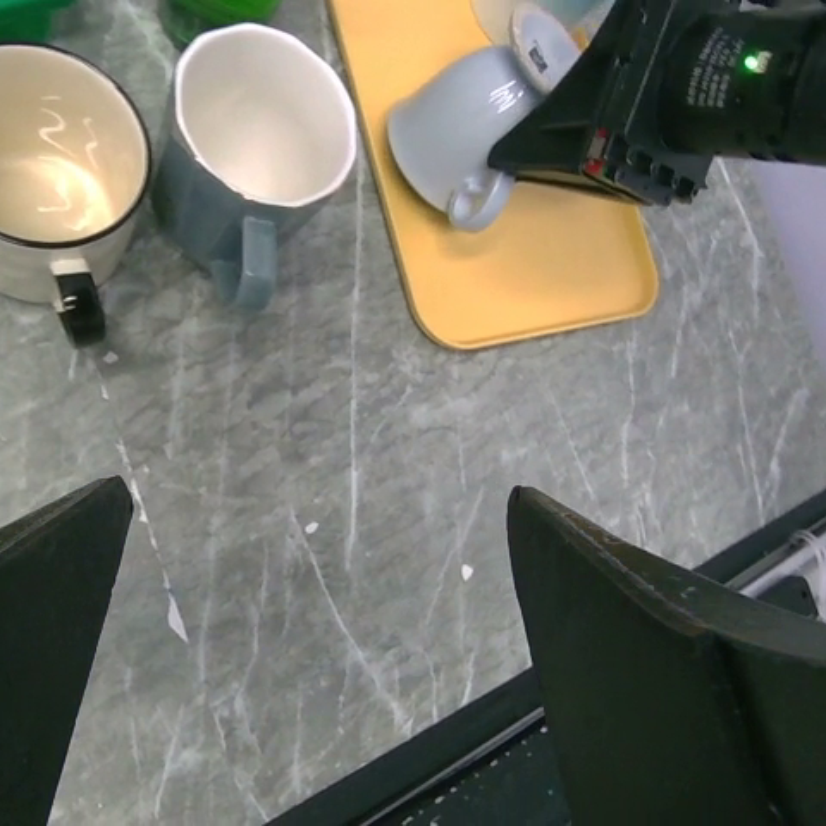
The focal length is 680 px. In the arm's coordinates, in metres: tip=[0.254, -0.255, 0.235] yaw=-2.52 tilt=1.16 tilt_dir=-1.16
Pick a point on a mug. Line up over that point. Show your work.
Mug: pixel (31, 141)
Where the gripper would land: (144, 538)
Error right in the image: about -0.075 m
Error up in the image: about 0.188 m
Image right, in the arm's axes = (cos(yaw), sin(yaw)) = (cos(-2.52), sin(-2.52)) = (-0.813, -0.582)
Image up, in the arm's axes = (-sin(yaw), cos(yaw)) = (0.582, -0.813)
Move = error right * image right + error up * image up = -0.075 * (-0.813, -0.582) + 0.188 * (0.582, -0.813) = (0.170, -0.109) m
New position = tip + move = (0.254, -0.255) + (0.170, -0.109) = (0.424, -0.364) m
Length of the move = sqrt(0.170^2 + (-0.109)^2) = 0.202 m
Lined up already (within 0.02 m)? 0.202 >= 0.02, so no
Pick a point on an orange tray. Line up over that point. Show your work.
Orange tray: pixel (563, 262)
Where the gripper would land: (144, 538)
Error right in the image: about 0.278 m
Error up in the image: about 0.207 m
Image right, in the arm's axes = (cos(yaw), sin(yaw)) = (cos(-2.52), sin(-2.52)) = (-0.813, -0.582)
Image up, in the arm's axes = (-sin(yaw), cos(yaw)) = (0.582, -0.813)
Move = error right * image right + error up * image up = 0.278 * (-0.813, -0.582) + 0.207 * (0.582, -0.813) = (-0.106, -0.330) m
New position = tip + move = (0.254, -0.255) + (-0.106, -0.330) = (0.148, -0.585) m
Length of the move = sqrt((-0.106)^2 + (-0.330)^2) = 0.347 m
Lined up already (within 0.02 m)? 0.347 >= 0.02, so no
